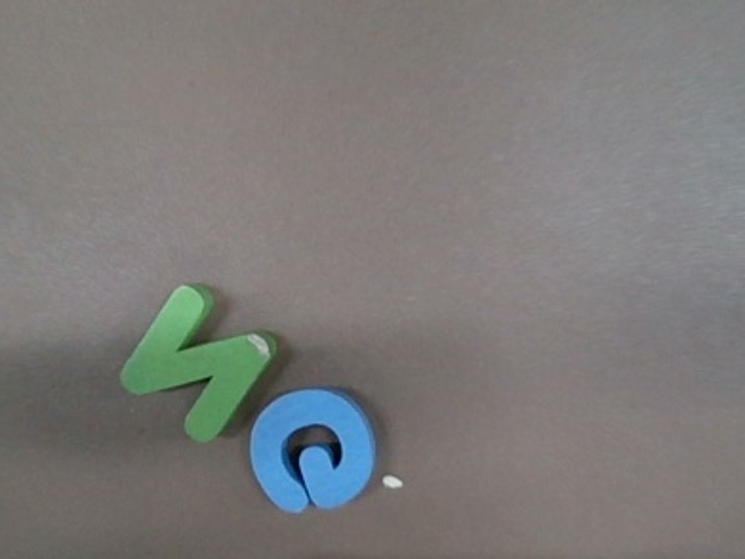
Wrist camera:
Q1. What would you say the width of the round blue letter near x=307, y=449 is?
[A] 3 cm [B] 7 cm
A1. [A]

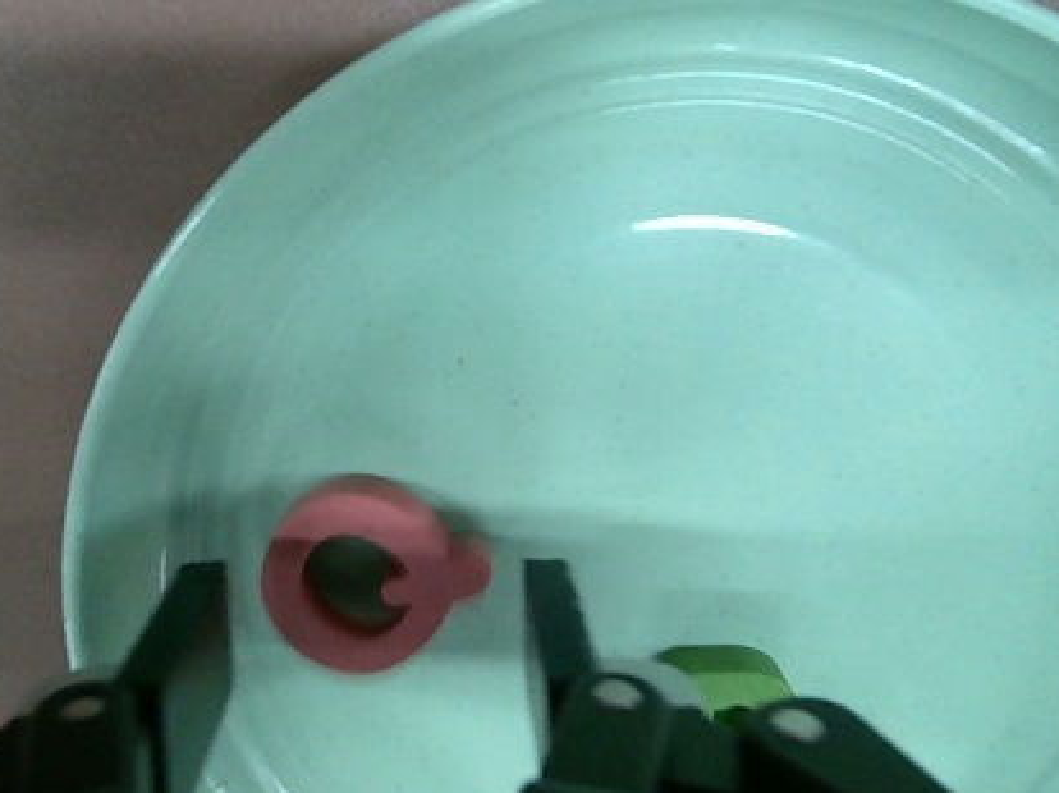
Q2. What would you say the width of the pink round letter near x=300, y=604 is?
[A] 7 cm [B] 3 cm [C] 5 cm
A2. [B]

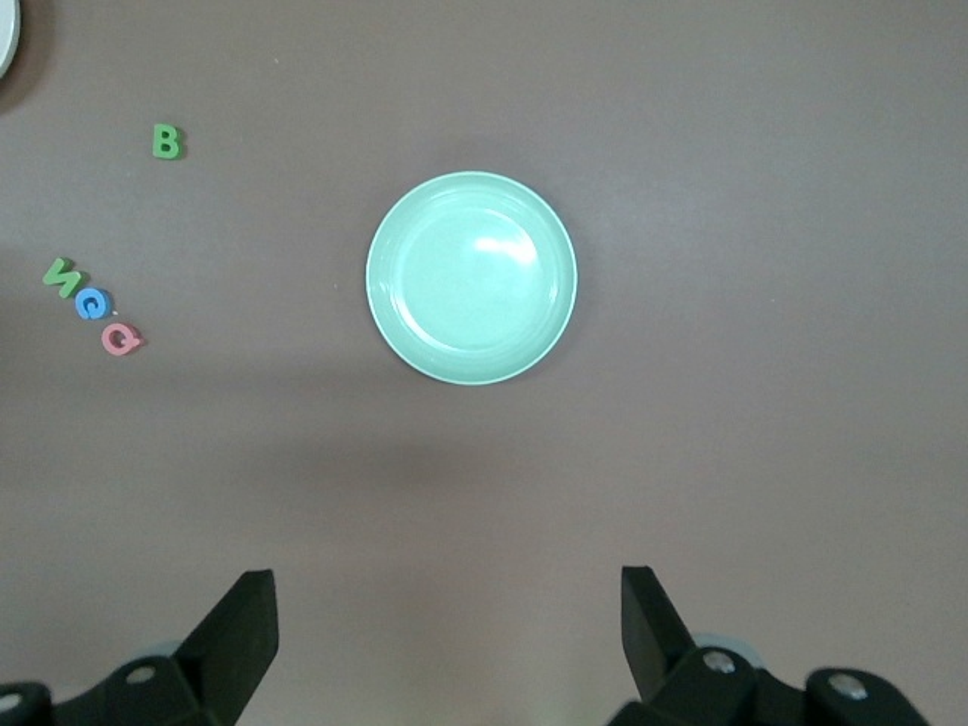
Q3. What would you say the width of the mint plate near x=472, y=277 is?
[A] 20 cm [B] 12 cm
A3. [A]

